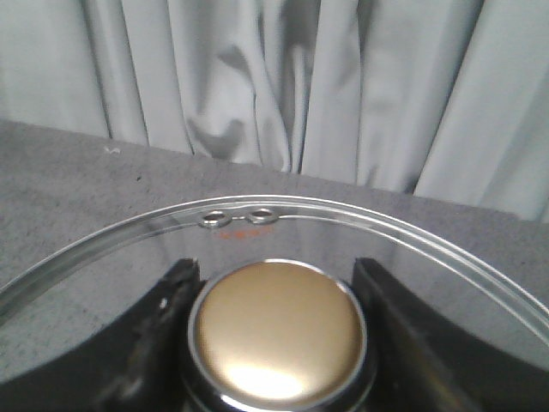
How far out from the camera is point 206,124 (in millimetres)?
584

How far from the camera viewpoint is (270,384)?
80 mm

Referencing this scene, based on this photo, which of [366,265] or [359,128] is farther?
[359,128]

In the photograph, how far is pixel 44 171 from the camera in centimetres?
55.8

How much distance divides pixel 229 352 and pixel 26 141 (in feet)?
2.142

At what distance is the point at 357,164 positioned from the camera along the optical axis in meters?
0.585

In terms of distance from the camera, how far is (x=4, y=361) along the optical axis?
13.00 inches

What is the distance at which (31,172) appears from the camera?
554 millimetres

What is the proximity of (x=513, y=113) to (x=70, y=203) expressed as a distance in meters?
0.520

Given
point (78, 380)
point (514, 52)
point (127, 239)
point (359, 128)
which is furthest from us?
point (359, 128)

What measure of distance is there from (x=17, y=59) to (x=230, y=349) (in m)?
0.709

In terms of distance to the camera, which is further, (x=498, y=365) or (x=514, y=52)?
(x=514, y=52)

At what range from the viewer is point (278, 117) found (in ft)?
1.874

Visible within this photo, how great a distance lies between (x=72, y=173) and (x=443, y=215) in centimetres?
48.4

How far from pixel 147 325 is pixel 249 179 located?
1.640 feet

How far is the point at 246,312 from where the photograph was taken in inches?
3.66

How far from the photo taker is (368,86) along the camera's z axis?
538 mm

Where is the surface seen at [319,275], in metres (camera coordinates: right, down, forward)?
(0.011, 0.021, 0.102)

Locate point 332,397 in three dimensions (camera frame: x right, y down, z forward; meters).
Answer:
(0.011, 0.039, 0.079)

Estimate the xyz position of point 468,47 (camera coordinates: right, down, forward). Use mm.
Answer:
(215, -157, 474)

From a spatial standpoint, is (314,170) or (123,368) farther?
(314,170)

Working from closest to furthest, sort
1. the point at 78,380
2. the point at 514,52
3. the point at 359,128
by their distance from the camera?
1. the point at 78,380
2. the point at 514,52
3. the point at 359,128

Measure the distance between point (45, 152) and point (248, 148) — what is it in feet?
0.934
